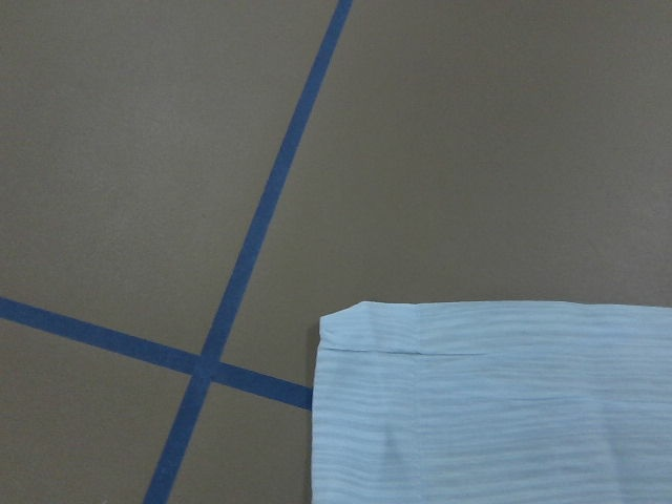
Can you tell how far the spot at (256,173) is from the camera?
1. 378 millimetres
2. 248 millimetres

2

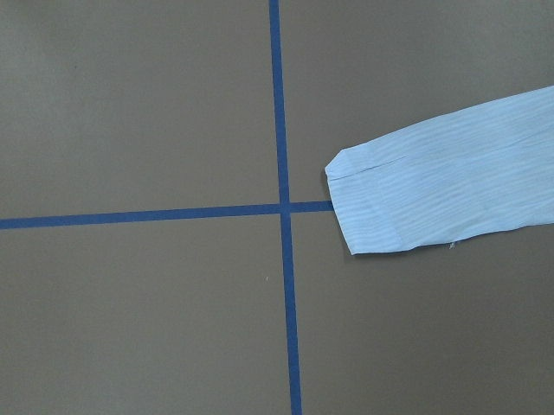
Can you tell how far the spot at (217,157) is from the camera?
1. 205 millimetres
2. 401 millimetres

2

